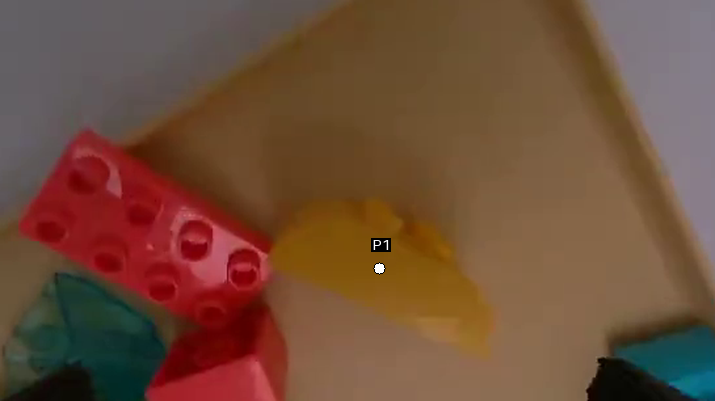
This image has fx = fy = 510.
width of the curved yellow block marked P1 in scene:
2.9cm.
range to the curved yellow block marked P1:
13.5cm.
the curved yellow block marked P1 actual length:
5.9cm.
